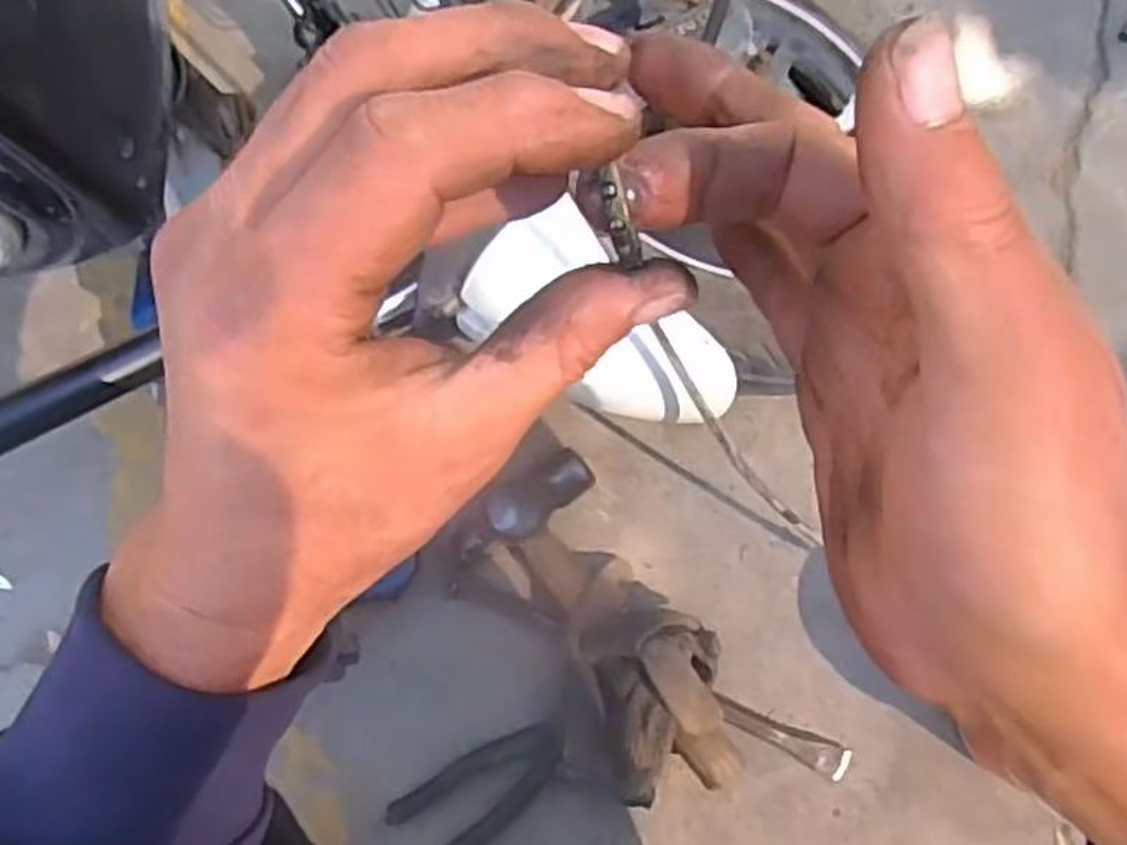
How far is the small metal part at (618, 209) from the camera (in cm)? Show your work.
Edges: (601, 167), (633, 268)
Physical span ≈ 2.1 cm
Span in pixels = √((633 - 601)² + (268 - 167)²) = 106 px
Focal length ≈ 940 px
Depth = focal length · physical span / span in pixels = 940 · 2.1 / 106 = 18.6 cm
